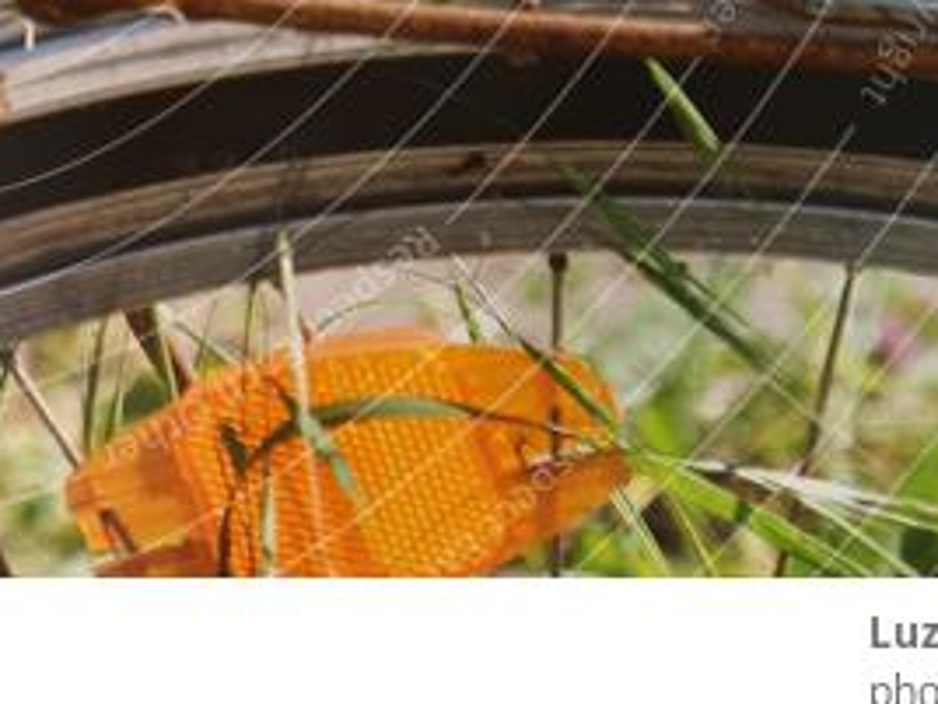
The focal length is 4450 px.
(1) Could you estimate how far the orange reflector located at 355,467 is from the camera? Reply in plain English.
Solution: Along the camera's viewing axis, the orange reflector located at 355,467 is 75.5cm out.
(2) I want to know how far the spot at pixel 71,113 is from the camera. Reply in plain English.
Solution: In camera coordinates, the spot at pixel 71,113 has a depth of 71.8cm.
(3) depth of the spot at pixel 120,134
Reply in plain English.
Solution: Measured from the camera, the spot at pixel 120,134 is 72.1cm away.
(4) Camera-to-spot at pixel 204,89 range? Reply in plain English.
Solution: Relative to the camera, the spot at pixel 204,89 sits at a depth of 71.9cm.
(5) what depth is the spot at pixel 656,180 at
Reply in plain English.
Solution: Seen from the camera, the spot at pixel 656,180 lies at a depth of 73.4cm.
